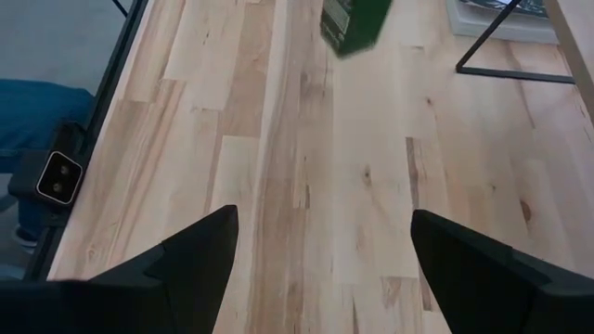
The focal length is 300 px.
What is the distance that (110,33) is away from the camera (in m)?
1.095

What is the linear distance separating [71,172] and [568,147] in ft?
1.933

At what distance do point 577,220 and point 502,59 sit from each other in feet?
0.794

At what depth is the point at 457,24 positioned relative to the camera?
17.67 inches

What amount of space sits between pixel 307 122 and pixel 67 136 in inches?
10.25

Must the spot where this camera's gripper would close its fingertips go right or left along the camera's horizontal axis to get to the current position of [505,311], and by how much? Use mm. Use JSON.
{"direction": "right", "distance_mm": 35}

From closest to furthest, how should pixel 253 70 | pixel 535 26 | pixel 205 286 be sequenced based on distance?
pixel 205 286, pixel 253 70, pixel 535 26

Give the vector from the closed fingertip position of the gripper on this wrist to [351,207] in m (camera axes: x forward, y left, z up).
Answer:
(0.225, -0.048, -0.024)

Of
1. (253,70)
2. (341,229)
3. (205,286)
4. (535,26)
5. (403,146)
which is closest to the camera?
(205,286)

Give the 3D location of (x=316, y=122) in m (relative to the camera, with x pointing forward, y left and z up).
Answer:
(0.375, -0.022, 0.059)

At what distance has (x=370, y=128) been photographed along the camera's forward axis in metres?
0.378

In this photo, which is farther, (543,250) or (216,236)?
(543,250)

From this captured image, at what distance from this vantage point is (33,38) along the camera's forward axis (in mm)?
1252

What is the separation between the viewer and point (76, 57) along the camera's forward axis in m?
1.187

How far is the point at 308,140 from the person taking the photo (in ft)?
1.193

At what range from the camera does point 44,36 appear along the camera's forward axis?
49.72 inches

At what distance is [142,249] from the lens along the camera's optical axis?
30.1cm

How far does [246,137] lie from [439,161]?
236 mm

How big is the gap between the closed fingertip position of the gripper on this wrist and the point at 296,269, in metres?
0.212

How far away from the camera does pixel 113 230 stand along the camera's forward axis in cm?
30.5

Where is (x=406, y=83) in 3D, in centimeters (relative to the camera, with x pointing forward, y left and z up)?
(41.0, -14.7, 11.8)

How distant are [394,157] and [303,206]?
0.423 ft

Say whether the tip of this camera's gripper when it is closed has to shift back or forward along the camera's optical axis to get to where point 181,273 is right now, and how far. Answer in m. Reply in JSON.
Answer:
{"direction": "back", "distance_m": 0.044}

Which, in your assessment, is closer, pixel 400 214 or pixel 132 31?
pixel 400 214

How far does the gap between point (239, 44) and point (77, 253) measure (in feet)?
1.037

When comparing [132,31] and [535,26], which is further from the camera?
[535,26]

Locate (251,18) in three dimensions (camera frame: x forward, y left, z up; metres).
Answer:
(0.438, 0.069, 0.221)
